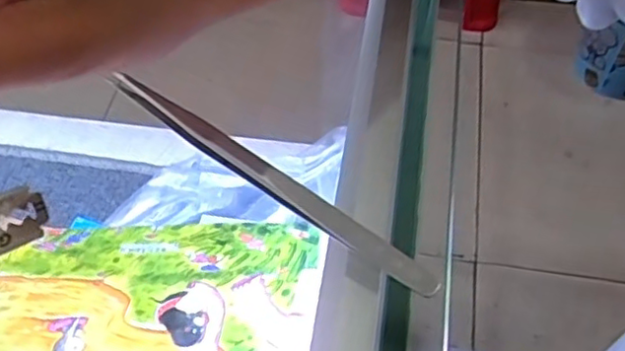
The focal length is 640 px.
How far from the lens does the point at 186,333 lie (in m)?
0.319

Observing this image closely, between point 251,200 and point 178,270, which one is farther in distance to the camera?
point 251,200

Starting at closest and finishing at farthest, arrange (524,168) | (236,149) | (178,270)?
(236,149), (178,270), (524,168)

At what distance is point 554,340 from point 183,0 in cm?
111.0

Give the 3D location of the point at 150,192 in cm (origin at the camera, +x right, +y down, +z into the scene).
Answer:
(-12.6, 1.3, 49.9)

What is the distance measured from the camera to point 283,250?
347 mm

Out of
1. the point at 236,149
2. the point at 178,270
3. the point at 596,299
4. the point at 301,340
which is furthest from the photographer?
the point at 596,299

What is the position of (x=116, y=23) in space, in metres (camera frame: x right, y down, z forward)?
(-0.048, -0.037, 0.157)

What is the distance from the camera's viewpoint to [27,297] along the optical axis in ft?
1.127

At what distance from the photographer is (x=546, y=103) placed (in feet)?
4.658

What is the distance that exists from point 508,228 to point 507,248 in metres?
0.042

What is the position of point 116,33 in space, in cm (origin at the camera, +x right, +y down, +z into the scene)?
(-4.9, -3.5, 15.9)

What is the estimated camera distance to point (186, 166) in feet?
1.724

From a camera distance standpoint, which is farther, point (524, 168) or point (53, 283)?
point (524, 168)

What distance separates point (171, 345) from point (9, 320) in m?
0.091

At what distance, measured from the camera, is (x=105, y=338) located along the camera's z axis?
1.062 ft

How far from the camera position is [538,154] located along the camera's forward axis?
1345 millimetres

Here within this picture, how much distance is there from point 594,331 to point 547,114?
510mm

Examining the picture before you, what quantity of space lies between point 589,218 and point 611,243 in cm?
6.1

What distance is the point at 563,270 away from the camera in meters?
1.191

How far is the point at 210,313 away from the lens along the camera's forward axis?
32.5 cm

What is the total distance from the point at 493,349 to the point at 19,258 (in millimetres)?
933

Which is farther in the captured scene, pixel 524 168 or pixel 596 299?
pixel 524 168
